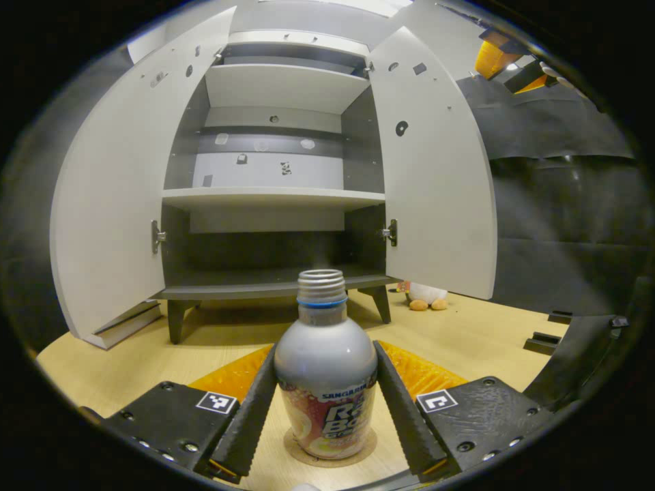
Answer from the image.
### Tell me the distance from the viewpoint to the point at column 361, row 147.
(A) 55.9 centimeters (B) 102.1 centimeters (C) 186.7 centimeters
A

### For the bottle at pixel column 326, row 389 and the point at column 438, row 233, which is farther from the camera?
(A) the bottle at pixel column 326, row 389 (B) the point at column 438, row 233
B

### How far apart are the bottle at pixel column 326, row 389 and the point at column 357, row 267 in real space, point to point?
(A) 49.1 centimeters (B) 80.7 centimeters
A

### At what distance from the camera does the point at column 269, row 88 appear?
(A) 84.7 centimeters (B) 48.9 centimeters
B

### Distance of the point at column 477, row 137 from the lens?
(A) 5.1 centimeters (B) 45.9 centimeters (C) 10.6 centimeters (D) 22.1 centimeters
D

### Tell me the distance between the point at column 484, row 273 and the point at column 438, row 233.
(A) 11.0 centimeters (B) 6.3 centimeters
A

### What is the depth value of the point at column 357, row 267?
(A) 40.4 centimeters (B) 114.1 centimeters (C) 57.1 centimeters (D) 80.7 centimeters
C

